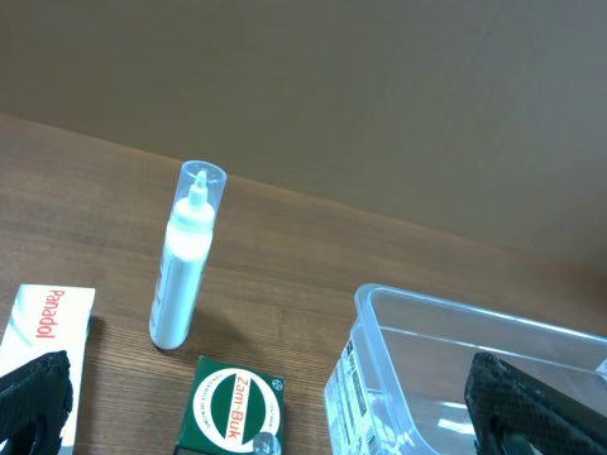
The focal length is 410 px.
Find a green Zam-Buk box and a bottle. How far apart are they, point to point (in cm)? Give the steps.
Green Zam-Buk box: pixel (235, 405), depth ≈ 25.4 cm
Bottle: pixel (201, 182), depth ≈ 25.6 cm
Difference across the image ≈ 14.0 cm
Depth difference = 25.6 - 25.4 = 0.2 cm
Distance = √(difference across the image² + depth difference²) = √(14.0² + 0.2²) = 14.0 cm
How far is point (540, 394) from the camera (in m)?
0.072
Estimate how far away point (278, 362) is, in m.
0.331
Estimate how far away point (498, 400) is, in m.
0.082
